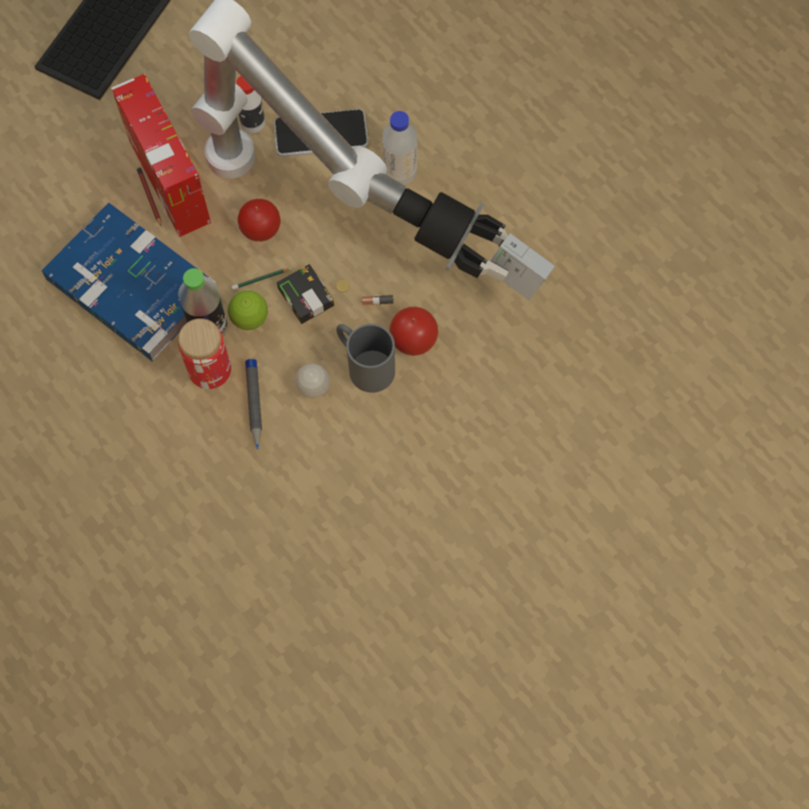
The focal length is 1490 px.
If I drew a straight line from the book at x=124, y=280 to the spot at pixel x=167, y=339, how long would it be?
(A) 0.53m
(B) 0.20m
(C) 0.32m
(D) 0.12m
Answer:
(D)
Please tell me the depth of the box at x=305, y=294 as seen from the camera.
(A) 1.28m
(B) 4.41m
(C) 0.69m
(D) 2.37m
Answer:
(D)
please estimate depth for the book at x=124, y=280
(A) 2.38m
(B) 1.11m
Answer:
(A)
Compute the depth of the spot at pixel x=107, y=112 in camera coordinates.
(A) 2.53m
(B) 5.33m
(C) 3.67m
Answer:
(A)
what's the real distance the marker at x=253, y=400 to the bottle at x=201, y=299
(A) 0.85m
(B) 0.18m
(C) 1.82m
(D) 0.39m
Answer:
(B)
